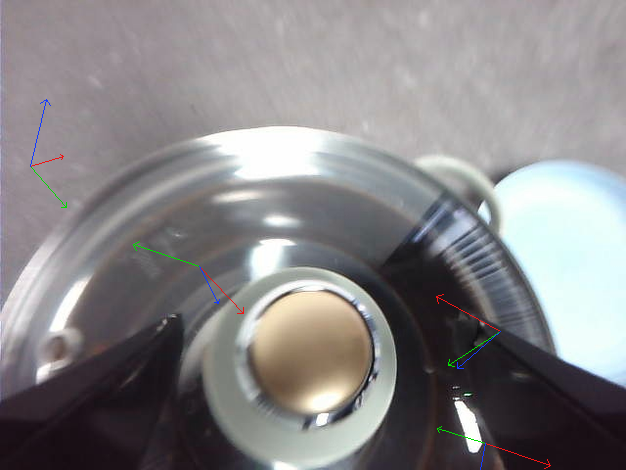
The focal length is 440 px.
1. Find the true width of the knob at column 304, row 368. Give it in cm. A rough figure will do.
4
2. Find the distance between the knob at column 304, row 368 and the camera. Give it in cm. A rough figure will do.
13
